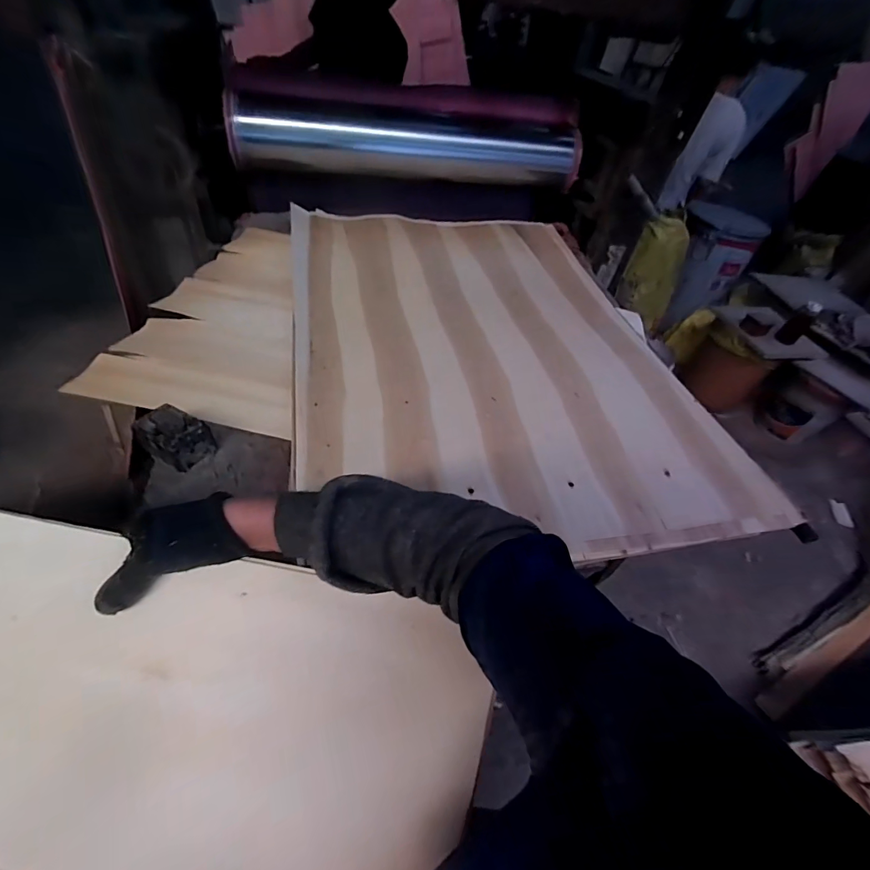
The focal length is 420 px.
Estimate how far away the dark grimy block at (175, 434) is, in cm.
73.3
